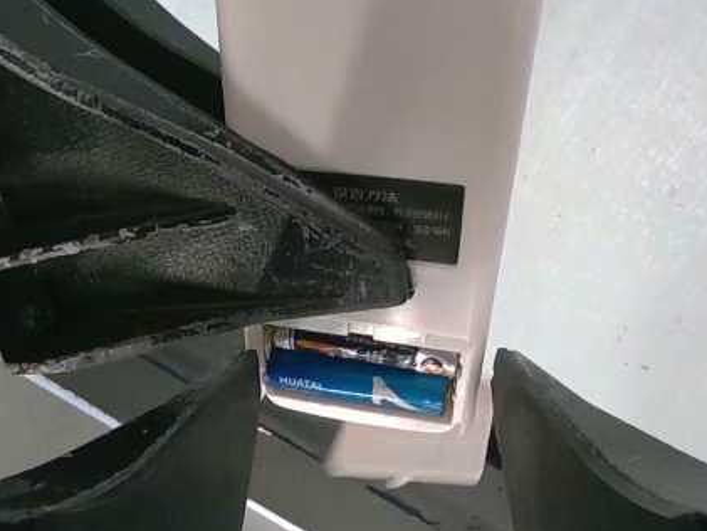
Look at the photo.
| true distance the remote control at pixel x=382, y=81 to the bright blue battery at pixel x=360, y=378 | 2.6 in. |
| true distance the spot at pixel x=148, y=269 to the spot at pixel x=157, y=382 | 11.6 in. |
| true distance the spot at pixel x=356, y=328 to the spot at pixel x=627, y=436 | 2.5 in. |
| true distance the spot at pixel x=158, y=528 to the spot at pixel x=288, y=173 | 2.5 in. |
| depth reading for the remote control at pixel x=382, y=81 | 4.4 in. |
